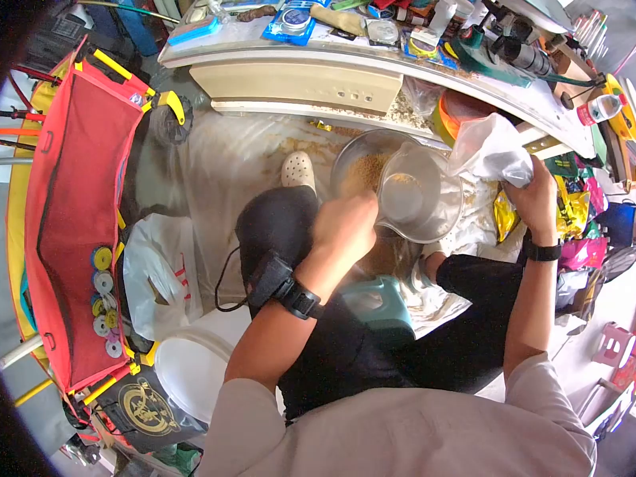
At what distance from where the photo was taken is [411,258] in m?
0.798

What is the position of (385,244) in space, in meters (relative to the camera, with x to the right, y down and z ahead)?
(0.229, 0.020, 0.801)

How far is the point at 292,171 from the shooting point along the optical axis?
75.6cm

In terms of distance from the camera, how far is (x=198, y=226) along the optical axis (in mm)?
826

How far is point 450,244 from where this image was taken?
755 mm

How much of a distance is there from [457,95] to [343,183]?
1.510 feet

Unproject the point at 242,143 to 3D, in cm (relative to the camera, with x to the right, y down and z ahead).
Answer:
(-28.0, -34.1, 80.8)

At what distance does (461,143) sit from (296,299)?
1.033 feet

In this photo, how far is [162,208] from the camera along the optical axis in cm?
82.6

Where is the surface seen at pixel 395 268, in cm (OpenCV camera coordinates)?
(26.4, 10.5, 80.2)

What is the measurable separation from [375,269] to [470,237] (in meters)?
0.387

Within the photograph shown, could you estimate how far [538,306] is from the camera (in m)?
0.240

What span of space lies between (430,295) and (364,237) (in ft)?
1.997

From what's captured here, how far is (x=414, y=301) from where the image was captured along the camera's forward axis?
80.9cm

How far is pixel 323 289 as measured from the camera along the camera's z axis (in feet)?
0.992

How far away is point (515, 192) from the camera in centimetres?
27.3
